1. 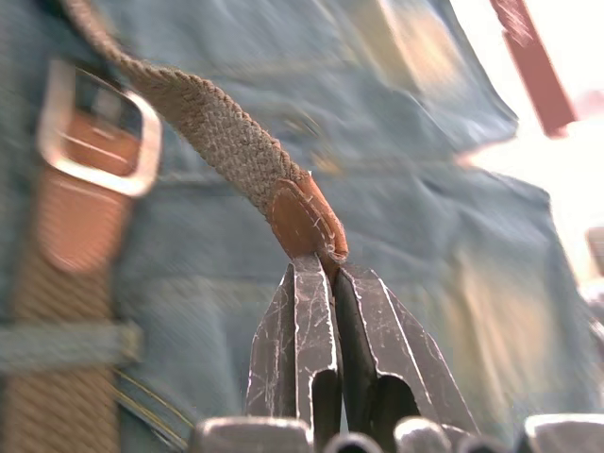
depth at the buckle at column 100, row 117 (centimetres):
16
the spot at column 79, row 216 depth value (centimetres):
14
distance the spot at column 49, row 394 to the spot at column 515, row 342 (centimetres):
31
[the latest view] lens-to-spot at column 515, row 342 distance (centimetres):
29
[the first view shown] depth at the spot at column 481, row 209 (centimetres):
31
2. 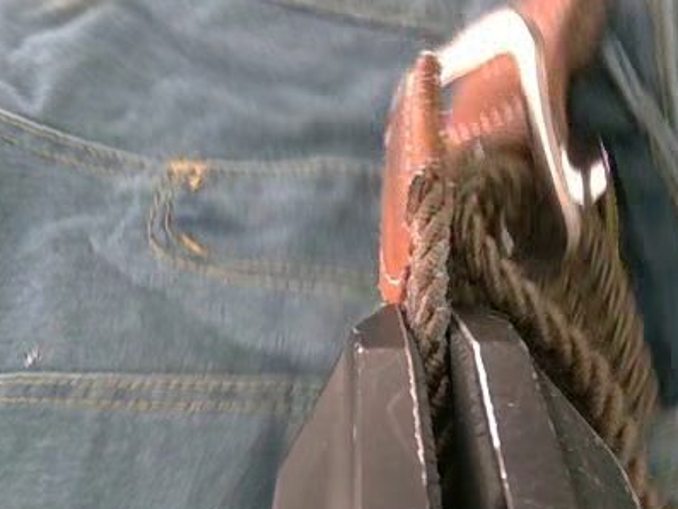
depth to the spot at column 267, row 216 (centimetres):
20
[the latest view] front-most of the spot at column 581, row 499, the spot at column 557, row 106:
spot at column 581, row 499
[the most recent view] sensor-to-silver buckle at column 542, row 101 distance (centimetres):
11
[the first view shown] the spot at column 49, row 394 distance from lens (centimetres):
12
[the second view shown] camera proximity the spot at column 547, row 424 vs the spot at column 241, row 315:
spot at column 547, row 424
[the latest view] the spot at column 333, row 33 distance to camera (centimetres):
23
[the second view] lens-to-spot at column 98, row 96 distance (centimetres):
25
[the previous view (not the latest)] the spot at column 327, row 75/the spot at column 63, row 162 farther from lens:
spot at column 327, row 75
